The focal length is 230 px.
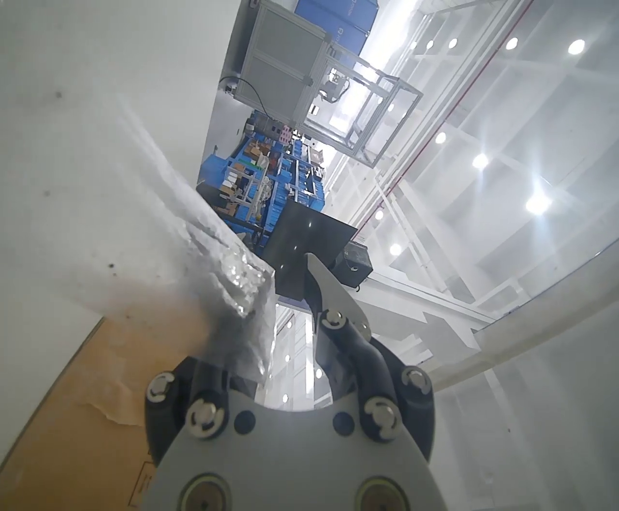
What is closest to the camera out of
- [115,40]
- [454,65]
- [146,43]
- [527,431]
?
[115,40]

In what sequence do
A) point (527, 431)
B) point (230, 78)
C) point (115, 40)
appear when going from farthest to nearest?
point (527, 431)
point (230, 78)
point (115, 40)

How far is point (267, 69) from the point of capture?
2435 mm

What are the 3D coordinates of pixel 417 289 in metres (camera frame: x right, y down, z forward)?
(2.330, 0.575, 4.409)

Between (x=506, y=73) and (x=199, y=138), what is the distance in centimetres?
618.0

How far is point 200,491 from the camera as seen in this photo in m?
0.044

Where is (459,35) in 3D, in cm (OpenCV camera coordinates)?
(327.4, -448.8, 417.7)

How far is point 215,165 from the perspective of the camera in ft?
9.428

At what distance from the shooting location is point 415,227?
5.092 metres

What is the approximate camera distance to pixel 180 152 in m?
0.281

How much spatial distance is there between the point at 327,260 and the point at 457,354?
3351 mm

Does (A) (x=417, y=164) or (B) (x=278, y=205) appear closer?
(B) (x=278, y=205)

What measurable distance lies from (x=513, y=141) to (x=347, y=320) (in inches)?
226.76

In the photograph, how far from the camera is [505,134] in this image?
391.3 cm

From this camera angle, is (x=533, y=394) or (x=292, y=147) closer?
(x=533, y=394)

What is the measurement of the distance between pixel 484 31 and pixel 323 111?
347.2 centimetres

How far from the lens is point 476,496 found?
3384 mm

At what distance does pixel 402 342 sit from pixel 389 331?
0.522 meters

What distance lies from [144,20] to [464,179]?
584.4cm

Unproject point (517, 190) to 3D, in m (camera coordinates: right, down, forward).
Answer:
(3.888, -1.214, 3.829)

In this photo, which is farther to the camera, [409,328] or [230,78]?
[409,328]

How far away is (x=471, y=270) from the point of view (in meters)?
4.379

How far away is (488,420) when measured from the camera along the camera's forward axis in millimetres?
3755
